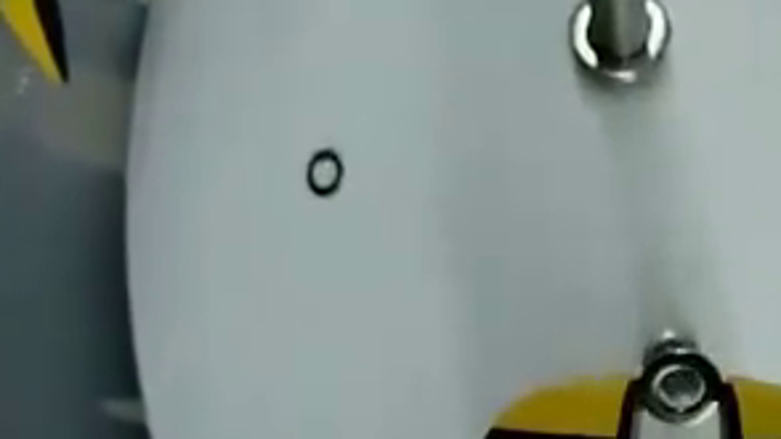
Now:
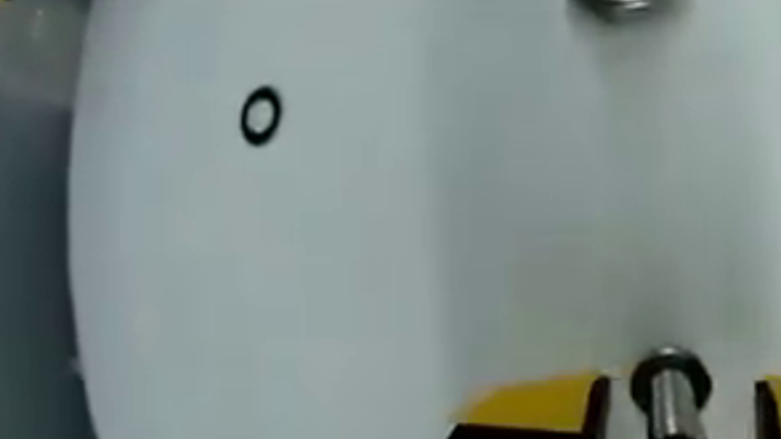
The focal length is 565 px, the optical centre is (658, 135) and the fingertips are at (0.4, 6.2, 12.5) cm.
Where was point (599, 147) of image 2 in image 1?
[605, 192]
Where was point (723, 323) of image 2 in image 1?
[707, 334]
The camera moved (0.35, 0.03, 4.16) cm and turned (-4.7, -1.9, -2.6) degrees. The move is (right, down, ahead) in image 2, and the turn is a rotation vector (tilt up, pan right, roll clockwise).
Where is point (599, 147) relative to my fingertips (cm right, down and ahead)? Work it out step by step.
In image 1: (605, 192)
Lens distortion: small
With the camera's turn undone = (605, 192) rotated by (4.7, 1.9, 2.6) degrees = (623, 143)
Parallax in x = 623 - 599 = 24 px
Pixels from centre = 623 - 658 = -35 px
Depth = (focal length * move right - pixels from centre * move ahead) / parallax = (565 * 0.35 - (-35) * 4.16) / 24 = (197.75 - (-145.6)) / 24 = 343.35 / 24 = 14.3 cm
Right of the camera = (x - centre x) * depth / focal length = (599 - 658) * 14.3 / 565 = -1.5 cm
Down from the camera = (y - centre y) * depth / focal length = (147 - 135) * 14.3 / 565 = 0.3 cm
From the fingertips = (right, down, depth) - fingertips = (-1.5, 0.3, 14.3) - (0.4, 6.2, 12.5) = (-1.9, -5.9, 1.8) cm
Between the fingers? no
